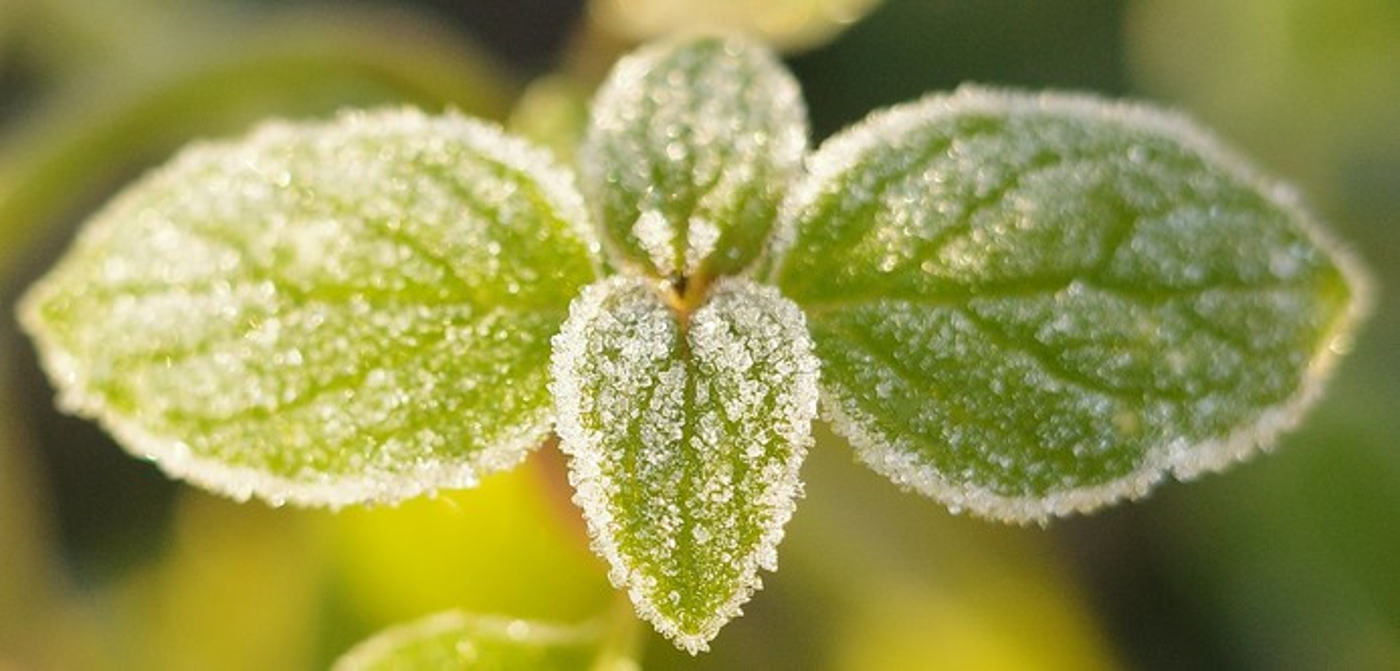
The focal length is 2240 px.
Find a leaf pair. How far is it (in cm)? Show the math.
Location: (700, 310)
Endpoints: (33, 320), (1356, 310)
Apparent size = sqrt((1356 - 33)^2 + (320 - 310)^2) = 1323 px
True size: about 4.5 cm
Depth = focal length * true size / apparent size = 2240 * 4.5 / 1323 = 7.6 cm
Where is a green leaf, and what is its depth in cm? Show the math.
Location: (1053, 300)
Endpoints: (778, 267), (1344, 332)
Apparent size = sqrt((1344 - 778)^2 + (332 - 267)^2) = 570 px
True size: about 1.9 cm
Depth = focal length * true size / apparent size = 2240 * 1.9 / 570 = 7.5 cm
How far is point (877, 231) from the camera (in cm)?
7.7
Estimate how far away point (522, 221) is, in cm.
7.8
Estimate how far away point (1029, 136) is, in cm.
7.8
